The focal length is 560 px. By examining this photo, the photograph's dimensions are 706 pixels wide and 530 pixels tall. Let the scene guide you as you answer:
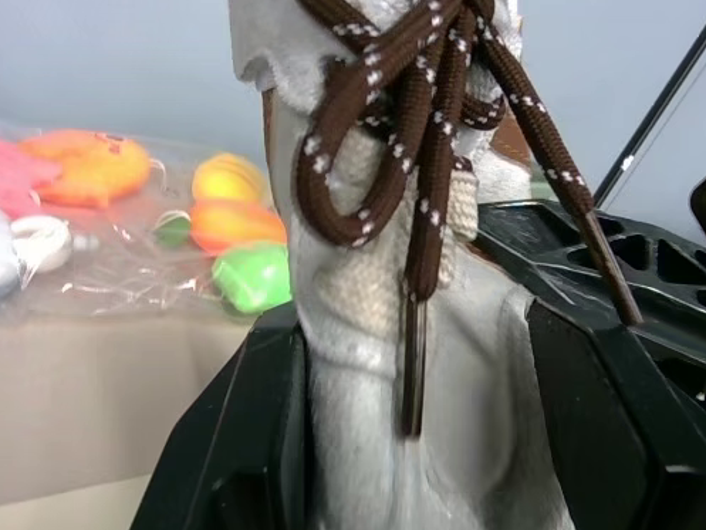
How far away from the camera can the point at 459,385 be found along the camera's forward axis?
0.301ft

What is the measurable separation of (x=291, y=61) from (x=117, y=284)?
13.66 inches

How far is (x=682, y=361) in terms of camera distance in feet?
0.319

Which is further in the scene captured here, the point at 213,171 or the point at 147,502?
the point at 213,171

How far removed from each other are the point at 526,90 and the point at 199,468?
6.7 centimetres

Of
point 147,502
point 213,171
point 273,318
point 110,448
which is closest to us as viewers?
point 147,502

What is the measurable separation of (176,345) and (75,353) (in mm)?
61

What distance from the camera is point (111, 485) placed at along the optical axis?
0.279m

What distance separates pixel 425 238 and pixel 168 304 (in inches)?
13.70

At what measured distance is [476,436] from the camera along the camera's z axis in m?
0.092

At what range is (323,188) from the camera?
67 mm

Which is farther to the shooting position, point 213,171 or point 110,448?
point 213,171

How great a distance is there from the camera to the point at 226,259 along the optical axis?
0.433 m

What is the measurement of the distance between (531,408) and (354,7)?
0.224 feet

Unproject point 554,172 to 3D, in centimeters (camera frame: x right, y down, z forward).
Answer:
(3.1, -1.4, 8.6)

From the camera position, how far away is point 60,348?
339 mm

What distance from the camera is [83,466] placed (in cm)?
28.1

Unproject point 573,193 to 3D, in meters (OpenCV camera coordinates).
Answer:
(0.034, -0.011, 0.085)

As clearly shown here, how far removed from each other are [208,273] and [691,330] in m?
0.380

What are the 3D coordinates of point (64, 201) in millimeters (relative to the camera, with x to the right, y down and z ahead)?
(-217, -48, 435)

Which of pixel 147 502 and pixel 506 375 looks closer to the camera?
pixel 147 502

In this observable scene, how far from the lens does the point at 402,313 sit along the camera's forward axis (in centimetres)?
8.1

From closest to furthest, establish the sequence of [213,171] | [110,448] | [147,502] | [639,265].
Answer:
[147,502] < [639,265] < [110,448] < [213,171]
